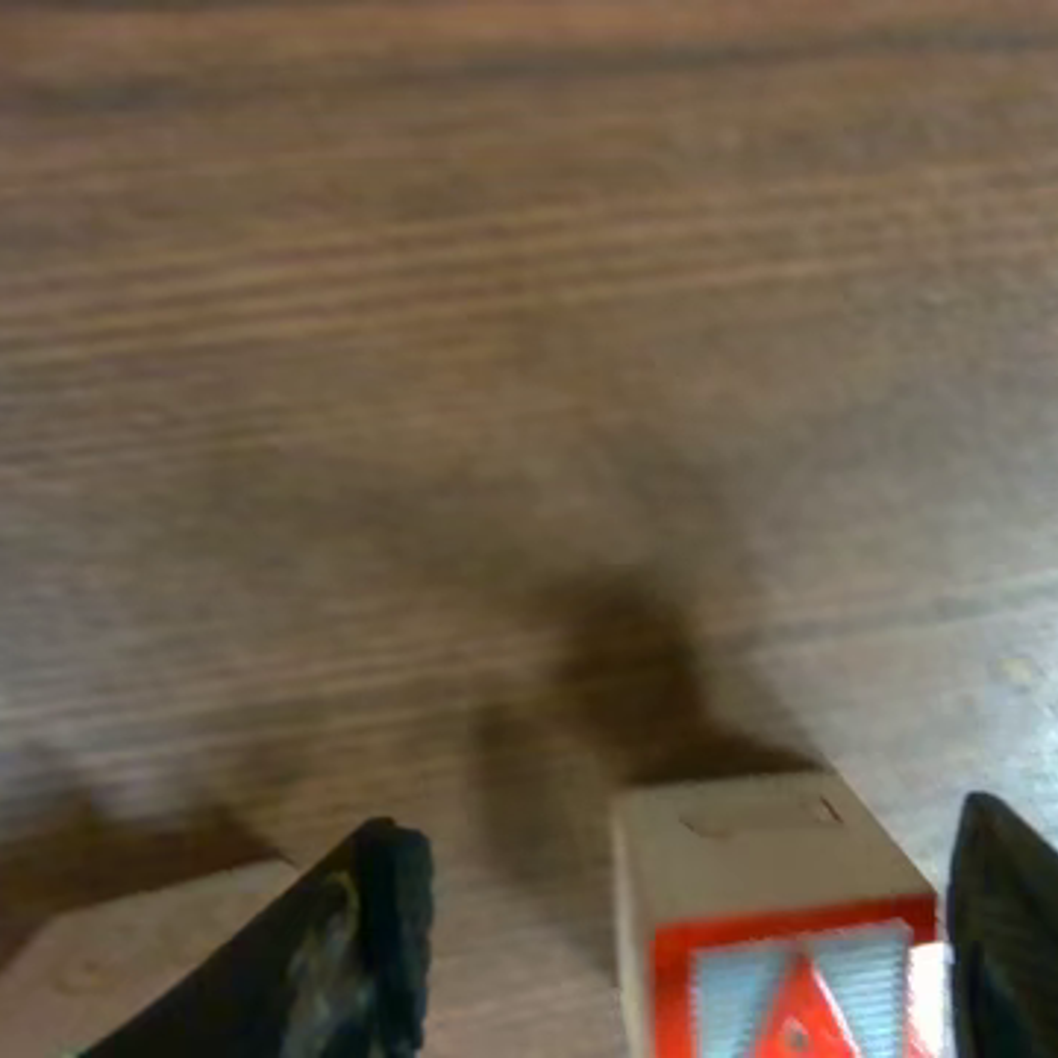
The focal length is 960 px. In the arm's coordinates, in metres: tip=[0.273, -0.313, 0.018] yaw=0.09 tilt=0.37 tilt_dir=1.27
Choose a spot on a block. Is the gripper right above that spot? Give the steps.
Block: pixel (777, 900)
Going straight down, the gripper lands at: (641, 853)
Gap right in the image ≈ 0.013 m
Gap up in the image ≈ -0.002 m
Image right, in the arm's axes = (cos(yaw), sin(yaw)) = (cos(0.09), sin(0.09)) = (0.996, 0.090)
Image up, in the arm's axes = (-sin(yaw), cos(yaw)) = (-0.090, 0.996)
Move = gap right · image right + gap up · image up = 0.013 · (0.996, 0.090) + (-0.002) · (-0.090, 0.996) = (0.013, -0.001) m
New position = tip + move = (0.273, -0.313) + (0.013, -0.001) = (0.286, -0.314) m
Length of the move = √(0.013² + (-0.001)²) = 0.013 m
Lined up (within 0.02 m)? 0.013 < 0.02, so yes
